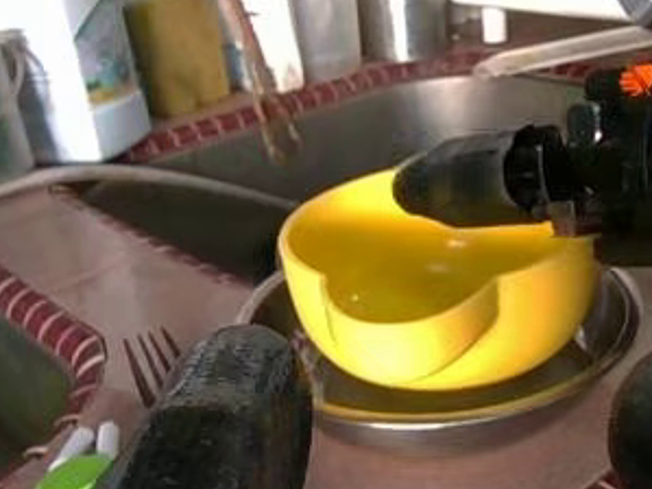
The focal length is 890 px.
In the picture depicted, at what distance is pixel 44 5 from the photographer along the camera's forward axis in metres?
0.59

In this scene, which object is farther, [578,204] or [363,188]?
[363,188]

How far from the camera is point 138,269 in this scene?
1.516 ft

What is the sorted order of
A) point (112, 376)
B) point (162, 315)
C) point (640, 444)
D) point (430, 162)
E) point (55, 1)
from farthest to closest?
point (55, 1) → point (162, 315) → point (112, 376) → point (430, 162) → point (640, 444)

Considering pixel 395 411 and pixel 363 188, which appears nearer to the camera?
pixel 395 411

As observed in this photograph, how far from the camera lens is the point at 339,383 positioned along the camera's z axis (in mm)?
287

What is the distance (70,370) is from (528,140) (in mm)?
233

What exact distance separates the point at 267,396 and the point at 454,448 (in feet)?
0.68

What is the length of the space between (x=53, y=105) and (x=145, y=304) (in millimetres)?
254

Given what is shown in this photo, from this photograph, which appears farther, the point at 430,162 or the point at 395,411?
the point at 430,162

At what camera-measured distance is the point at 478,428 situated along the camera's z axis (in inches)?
10.65

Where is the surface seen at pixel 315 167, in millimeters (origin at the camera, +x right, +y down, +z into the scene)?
(-9, -65, 765)

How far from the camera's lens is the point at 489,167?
0.28 meters

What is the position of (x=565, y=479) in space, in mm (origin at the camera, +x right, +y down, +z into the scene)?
(74, 72, 263)

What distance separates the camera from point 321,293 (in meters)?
0.26

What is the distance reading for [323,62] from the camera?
0.78 meters

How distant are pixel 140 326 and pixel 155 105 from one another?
14.47 inches

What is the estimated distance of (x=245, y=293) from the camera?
416 mm

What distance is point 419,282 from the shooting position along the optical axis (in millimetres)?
324

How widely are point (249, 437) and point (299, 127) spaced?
0.68m

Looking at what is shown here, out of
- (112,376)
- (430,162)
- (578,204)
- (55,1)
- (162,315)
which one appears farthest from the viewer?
(55,1)

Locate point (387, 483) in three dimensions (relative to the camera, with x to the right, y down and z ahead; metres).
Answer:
(0.019, 0.075, 0.273)

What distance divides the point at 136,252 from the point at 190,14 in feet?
0.98
